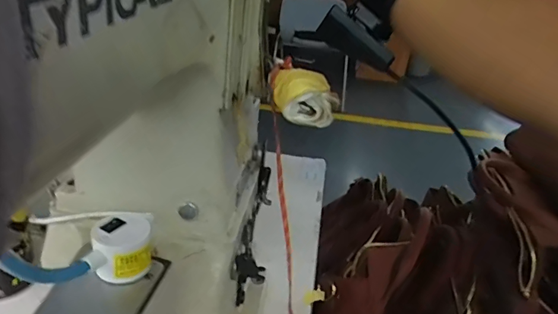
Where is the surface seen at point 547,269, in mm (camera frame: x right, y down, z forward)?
(321, 134, 536)

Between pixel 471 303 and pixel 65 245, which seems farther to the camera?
pixel 471 303

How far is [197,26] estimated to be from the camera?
242 mm

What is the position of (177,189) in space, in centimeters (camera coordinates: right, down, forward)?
(-7.4, 2.4, 32.6)

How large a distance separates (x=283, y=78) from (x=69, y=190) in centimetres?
18.6

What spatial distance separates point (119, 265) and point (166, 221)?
59mm

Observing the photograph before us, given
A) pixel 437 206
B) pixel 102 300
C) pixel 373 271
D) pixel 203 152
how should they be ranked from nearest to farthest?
pixel 102 300 → pixel 203 152 → pixel 373 271 → pixel 437 206

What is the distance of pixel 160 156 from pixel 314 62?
0.183m

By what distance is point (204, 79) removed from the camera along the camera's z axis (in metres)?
0.276

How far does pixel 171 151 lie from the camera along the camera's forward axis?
0.315 metres

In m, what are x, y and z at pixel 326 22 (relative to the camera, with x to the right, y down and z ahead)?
(0.041, -0.118, 0.391)

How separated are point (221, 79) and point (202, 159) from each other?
0.209 ft

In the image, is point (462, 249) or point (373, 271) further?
point (462, 249)

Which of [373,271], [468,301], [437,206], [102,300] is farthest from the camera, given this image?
[437,206]

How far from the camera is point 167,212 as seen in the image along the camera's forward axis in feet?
1.088

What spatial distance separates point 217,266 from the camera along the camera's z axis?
1.109ft

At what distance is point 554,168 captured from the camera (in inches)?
21.94

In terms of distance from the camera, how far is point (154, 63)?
21.0 centimetres

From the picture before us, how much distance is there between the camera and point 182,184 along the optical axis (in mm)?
323

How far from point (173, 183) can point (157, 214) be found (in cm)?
2.8

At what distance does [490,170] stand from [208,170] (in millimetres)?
480

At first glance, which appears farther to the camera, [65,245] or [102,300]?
[65,245]

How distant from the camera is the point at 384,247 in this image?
21.60 inches
